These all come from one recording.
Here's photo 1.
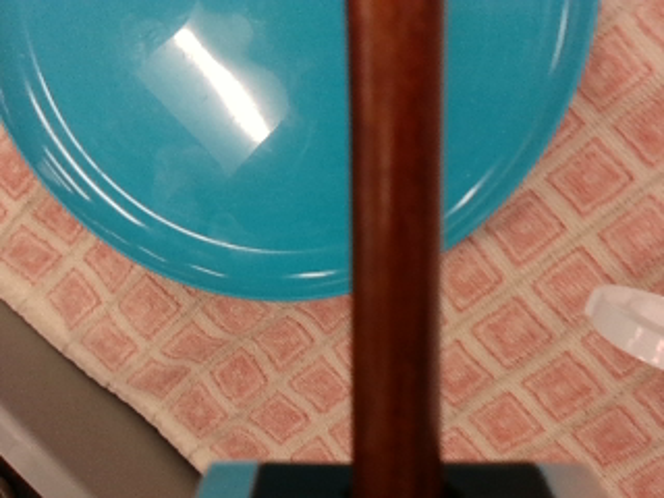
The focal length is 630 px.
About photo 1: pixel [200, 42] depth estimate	0.19 metres
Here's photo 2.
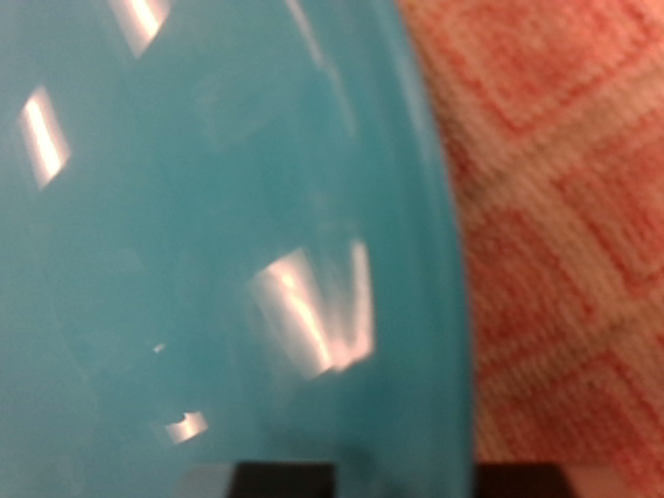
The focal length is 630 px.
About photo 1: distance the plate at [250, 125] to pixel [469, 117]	0.06 metres
